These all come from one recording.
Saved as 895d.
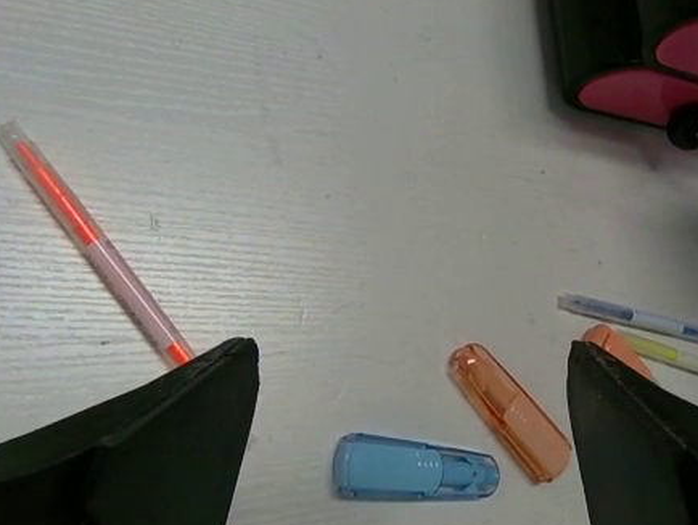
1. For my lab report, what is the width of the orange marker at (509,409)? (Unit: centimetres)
roughly 2.7cm
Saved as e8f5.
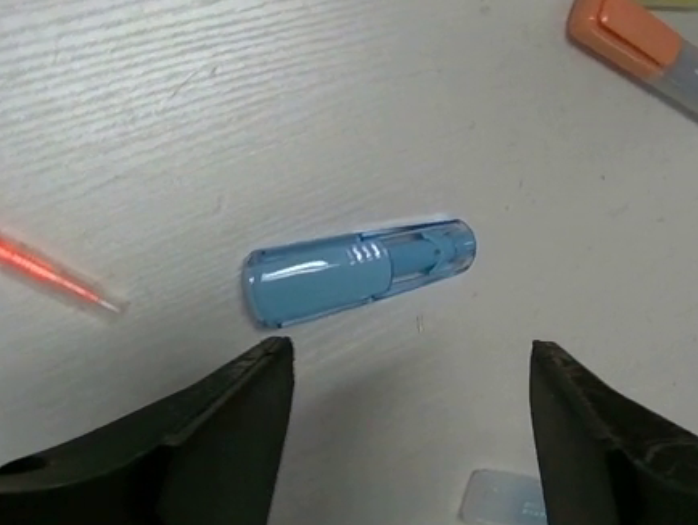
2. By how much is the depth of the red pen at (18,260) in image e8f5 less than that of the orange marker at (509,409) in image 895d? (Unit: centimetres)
13.6cm
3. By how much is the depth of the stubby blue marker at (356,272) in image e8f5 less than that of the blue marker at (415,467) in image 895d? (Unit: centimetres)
6.7cm
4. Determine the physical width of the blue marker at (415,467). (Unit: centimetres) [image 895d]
roughly 2.7cm
